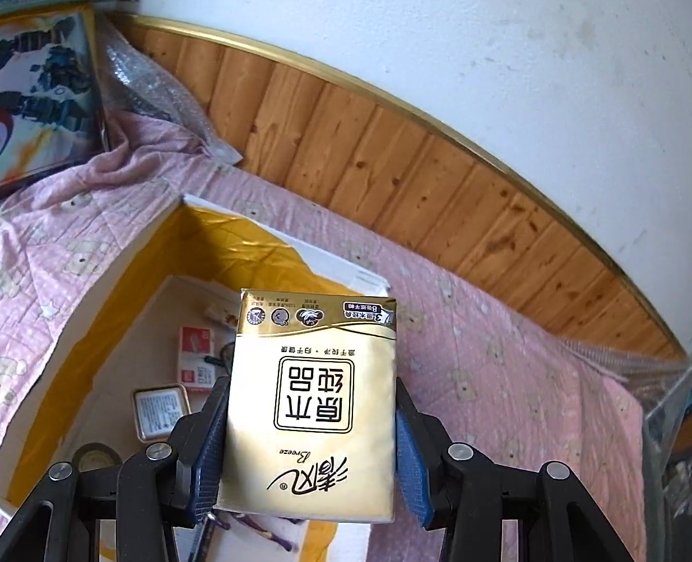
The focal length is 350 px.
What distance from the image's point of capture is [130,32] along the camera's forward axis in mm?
434

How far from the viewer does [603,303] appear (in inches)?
24.70

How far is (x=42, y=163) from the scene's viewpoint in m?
0.331

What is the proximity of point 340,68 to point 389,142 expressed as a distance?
146 mm

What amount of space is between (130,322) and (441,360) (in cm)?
40.7

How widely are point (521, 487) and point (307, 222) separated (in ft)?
1.734

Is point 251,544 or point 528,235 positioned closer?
point 251,544

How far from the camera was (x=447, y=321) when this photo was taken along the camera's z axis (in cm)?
55.3

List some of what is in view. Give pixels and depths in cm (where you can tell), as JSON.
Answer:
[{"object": "gold tissue pack", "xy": [311, 406], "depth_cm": 9.7}, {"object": "white cardboard box", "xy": [23, 454]}, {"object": "label", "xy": [160, 410], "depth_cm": 22.6}]

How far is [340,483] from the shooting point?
88 millimetres

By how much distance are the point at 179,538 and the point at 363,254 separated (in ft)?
1.566

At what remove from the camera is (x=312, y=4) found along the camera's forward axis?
40.7cm

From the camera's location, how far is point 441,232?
62.1 centimetres

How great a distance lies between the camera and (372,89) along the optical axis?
0.485 meters

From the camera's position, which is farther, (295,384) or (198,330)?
(198,330)

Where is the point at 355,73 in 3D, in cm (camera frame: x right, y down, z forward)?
(2.3, -32.7, 47.7)

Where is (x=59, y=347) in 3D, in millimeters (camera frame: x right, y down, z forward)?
(-182, 41, 162)
